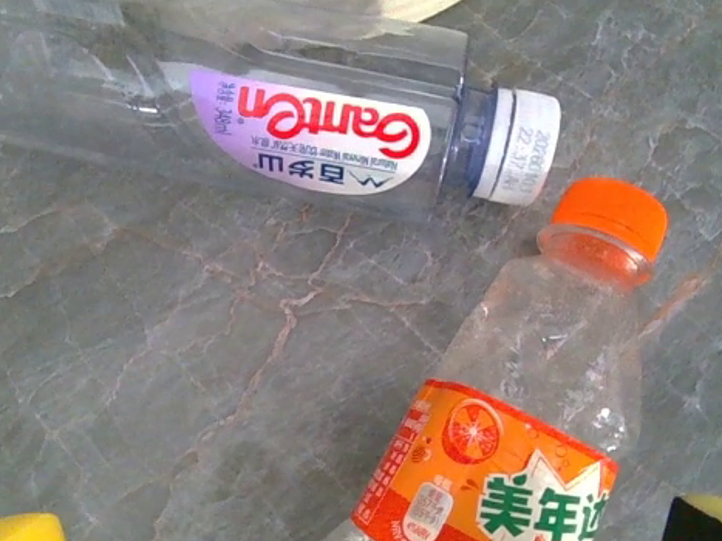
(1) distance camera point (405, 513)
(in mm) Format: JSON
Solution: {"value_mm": 134}
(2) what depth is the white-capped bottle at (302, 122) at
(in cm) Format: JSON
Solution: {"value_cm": 15.8}
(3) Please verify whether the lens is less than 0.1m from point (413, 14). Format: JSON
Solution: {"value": false}
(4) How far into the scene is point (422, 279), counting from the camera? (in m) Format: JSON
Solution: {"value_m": 0.200}
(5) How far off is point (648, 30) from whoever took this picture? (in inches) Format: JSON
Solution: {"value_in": 8.7}
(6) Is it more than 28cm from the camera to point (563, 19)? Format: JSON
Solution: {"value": false}
